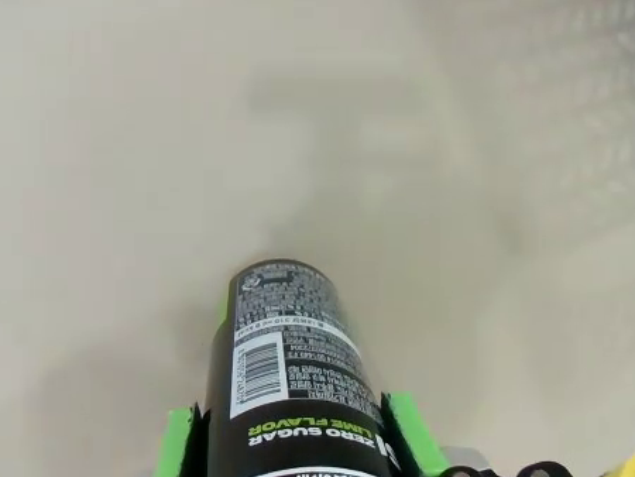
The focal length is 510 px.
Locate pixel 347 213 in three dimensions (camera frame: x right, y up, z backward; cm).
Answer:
(1.4, 1.1, -23.2)

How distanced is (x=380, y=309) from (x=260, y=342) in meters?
0.103

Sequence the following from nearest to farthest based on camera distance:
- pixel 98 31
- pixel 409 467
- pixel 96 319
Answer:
pixel 409 467 → pixel 98 31 → pixel 96 319

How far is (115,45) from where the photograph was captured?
0.702 ft

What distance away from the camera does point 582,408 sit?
0.256 metres

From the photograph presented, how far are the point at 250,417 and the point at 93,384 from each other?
161mm

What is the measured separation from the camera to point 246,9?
215mm

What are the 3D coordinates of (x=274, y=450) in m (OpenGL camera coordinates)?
(-0.009, -0.046, -0.104)

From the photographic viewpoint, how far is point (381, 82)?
22.3 cm

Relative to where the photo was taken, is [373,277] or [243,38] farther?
[373,277]

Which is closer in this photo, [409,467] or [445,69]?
[409,467]

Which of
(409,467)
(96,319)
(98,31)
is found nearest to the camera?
(409,467)

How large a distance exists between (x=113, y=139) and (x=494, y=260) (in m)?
0.189

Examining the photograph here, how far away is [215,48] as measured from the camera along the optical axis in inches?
8.54

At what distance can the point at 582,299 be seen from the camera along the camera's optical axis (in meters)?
0.245

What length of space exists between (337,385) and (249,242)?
0.377 ft

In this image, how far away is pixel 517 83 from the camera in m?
0.226

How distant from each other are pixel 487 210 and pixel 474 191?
0.45 inches

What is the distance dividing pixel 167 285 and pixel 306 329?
0.104 metres

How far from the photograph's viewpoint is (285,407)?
0.117 metres

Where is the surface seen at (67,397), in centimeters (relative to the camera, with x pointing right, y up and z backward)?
(-13.2, -8.4, -23.9)

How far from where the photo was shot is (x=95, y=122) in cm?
21.9

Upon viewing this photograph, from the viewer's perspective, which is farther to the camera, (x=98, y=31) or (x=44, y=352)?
(x=44, y=352)
